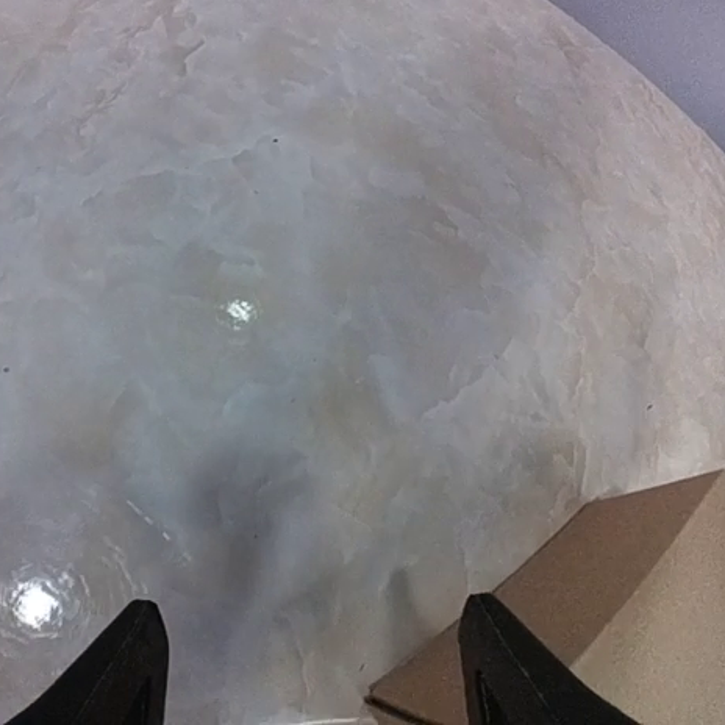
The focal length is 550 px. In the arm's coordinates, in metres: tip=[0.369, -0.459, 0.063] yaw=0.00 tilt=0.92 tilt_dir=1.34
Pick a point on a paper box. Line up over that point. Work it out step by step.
Paper box: pixel (647, 599)
Where the gripper would land: (258, 613)
Offset right in the picture: about 0.081 m
Offset up in the picture: about -0.004 m
Picture right, in the arm's axes = (cos(yaw), sin(yaw)) = (cos(0.00), sin(0.00)) = (1.000, 0.000)
Picture up, in the arm's axes = (-sin(yaw), cos(yaw)) = (0.000, 1.000)
Move = offset right * picture right + offset up * picture up = 0.081 * (1.000, 0.000) + (-0.004) * (0.000, 1.000) = (0.081, -0.004) m
New position = tip + move = (0.369, -0.459) + (0.081, -0.004) = (0.450, -0.463) m
Distance to move = sqrt(0.081^2 + (-0.004)^2) = 0.081 m
Lined up before moving (within 0.02 m)? 0.081 >= 0.02, so no
